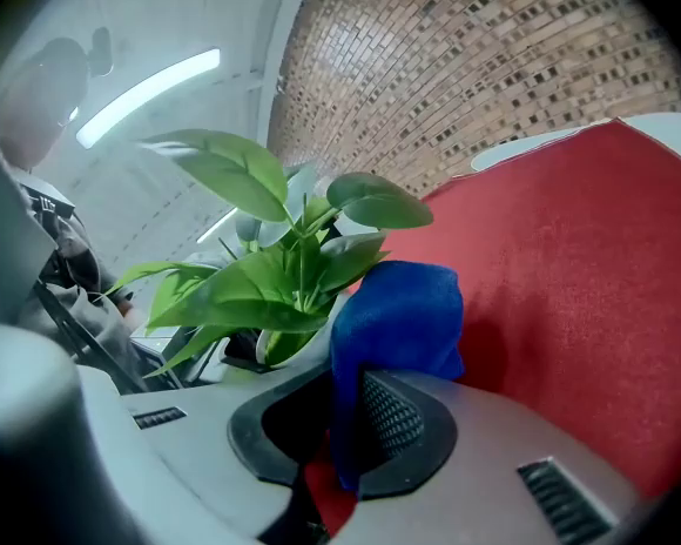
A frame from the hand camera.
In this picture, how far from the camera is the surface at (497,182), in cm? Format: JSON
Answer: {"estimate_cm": 25.1}
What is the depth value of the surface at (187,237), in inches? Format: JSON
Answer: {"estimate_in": 151.0}
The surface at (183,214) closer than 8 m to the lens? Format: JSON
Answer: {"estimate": true}
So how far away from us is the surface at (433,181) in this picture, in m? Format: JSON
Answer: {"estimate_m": 1.343}
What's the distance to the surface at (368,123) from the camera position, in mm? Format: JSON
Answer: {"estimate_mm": 1330}
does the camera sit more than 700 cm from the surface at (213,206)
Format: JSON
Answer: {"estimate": false}
